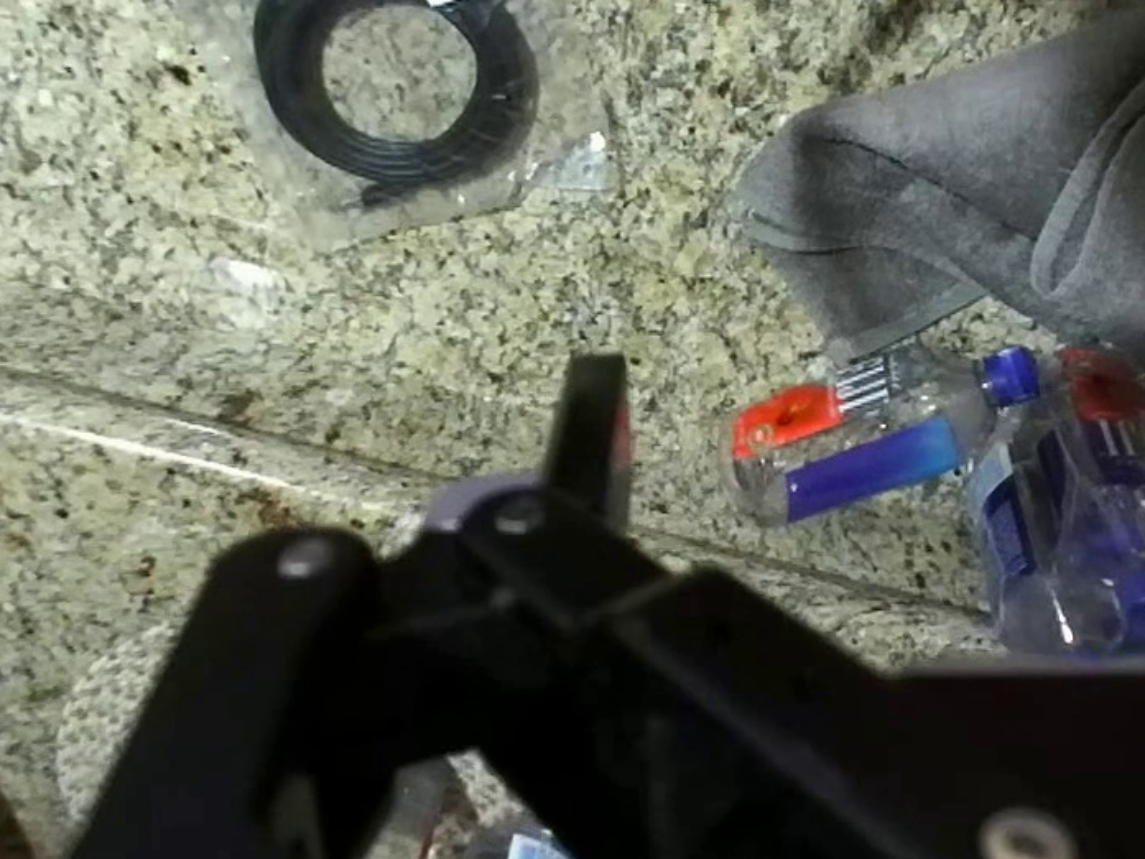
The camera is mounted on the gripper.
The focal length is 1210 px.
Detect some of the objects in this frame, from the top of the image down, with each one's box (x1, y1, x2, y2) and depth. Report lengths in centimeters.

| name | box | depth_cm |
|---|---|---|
| clear plastic water bottle | [727, 344, 1040, 525] | 70.0 |
| clear plastic water bottle | [966, 402, 1074, 653] | 65.8 |

